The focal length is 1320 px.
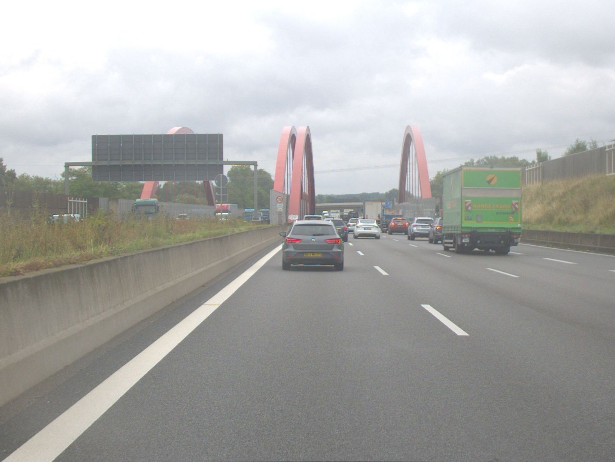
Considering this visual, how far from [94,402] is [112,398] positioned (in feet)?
0.97

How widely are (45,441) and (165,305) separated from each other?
11350 millimetres

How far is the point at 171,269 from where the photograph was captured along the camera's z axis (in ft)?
71.7

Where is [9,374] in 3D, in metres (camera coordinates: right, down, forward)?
(-2.32, 1.10, 10.27)

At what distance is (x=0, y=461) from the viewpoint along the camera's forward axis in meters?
8.09

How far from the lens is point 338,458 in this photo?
8316mm

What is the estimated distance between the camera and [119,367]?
13.0 metres

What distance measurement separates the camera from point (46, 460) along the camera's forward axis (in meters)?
8.22

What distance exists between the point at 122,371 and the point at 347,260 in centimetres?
2232

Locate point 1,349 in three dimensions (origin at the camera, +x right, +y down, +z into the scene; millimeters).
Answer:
(-2391, 916, 10342)

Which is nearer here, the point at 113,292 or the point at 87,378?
the point at 87,378

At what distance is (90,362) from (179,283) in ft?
30.6

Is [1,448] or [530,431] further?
[530,431]

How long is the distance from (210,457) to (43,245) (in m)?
12.5

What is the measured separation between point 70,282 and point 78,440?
472cm

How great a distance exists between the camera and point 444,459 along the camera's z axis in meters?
8.34

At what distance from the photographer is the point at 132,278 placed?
17403 mm

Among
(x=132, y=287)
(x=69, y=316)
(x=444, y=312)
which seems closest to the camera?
(x=69, y=316)

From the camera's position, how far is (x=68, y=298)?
1313 cm

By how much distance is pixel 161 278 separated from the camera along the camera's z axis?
2042 centimetres

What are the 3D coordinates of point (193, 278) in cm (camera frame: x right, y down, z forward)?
(-216, 91, 2508)

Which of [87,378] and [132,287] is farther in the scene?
[132,287]

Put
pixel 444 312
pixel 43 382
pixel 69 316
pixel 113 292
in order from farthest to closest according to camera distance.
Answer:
1. pixel 444 312
2. pixel 113 292
3. pixel 69 316
4. pixel 43 382
